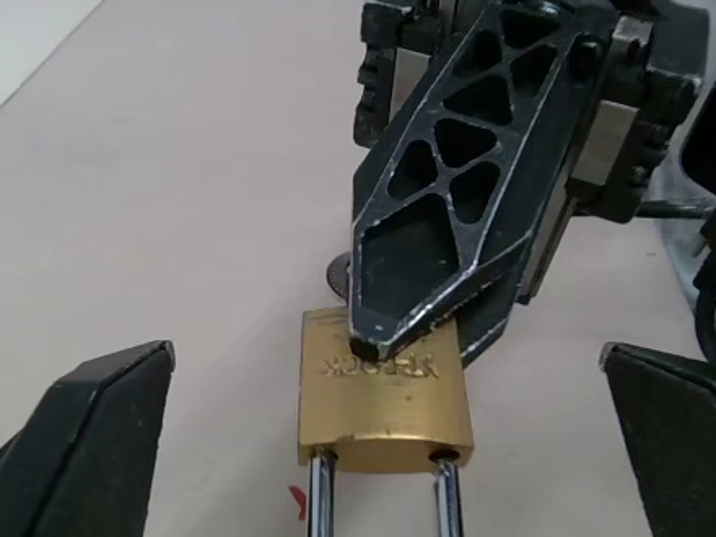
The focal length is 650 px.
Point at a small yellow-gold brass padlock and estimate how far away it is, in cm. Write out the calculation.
Pixel: (394, 412)
Endpoints: (302, 389), (466, 393)
Apparent size = √((466 - 302)² + (393 - 389)²) = 164 px
True size ≈ 2.3 cm
Distance from the camera = focal length · true size / apparent size = 650 · 2.3 / 164 = 9.1 cm
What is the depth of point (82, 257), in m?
0.299
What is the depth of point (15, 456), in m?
0.067
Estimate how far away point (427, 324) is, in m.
0.092
